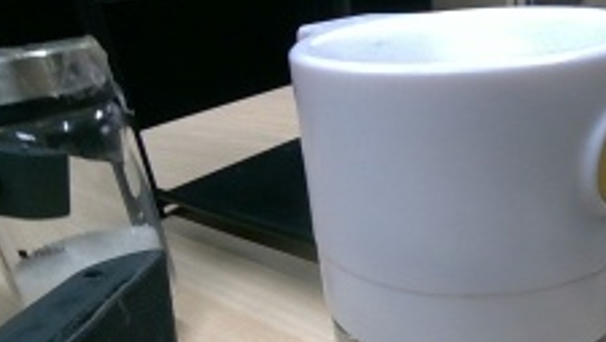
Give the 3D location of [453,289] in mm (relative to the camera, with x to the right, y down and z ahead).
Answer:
(25, 19, 93)

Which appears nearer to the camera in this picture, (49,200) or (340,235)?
(340,235)

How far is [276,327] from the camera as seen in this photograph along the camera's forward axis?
0.260 m

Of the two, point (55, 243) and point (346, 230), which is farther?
point (55, 243)

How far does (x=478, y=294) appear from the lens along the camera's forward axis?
9.2 centimetres

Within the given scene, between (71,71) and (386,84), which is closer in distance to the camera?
(386,84)

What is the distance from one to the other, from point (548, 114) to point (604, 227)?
0.080 ft

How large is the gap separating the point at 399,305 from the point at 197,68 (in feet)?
4.312

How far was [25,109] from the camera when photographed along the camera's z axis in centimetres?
23.4

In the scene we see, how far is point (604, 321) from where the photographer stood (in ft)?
0.318

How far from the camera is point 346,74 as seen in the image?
0.086 metres

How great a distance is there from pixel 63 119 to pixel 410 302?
0.182m

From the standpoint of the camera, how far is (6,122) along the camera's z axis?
0.764 ft

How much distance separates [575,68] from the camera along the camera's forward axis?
0.077 meters

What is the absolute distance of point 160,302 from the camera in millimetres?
89

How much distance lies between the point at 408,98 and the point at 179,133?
52.8cm

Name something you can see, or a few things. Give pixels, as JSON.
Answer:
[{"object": "glass shaker", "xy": [478, 176]}]

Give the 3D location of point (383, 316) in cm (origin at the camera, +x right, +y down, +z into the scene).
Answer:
(1.4, 2.6, 10.1)
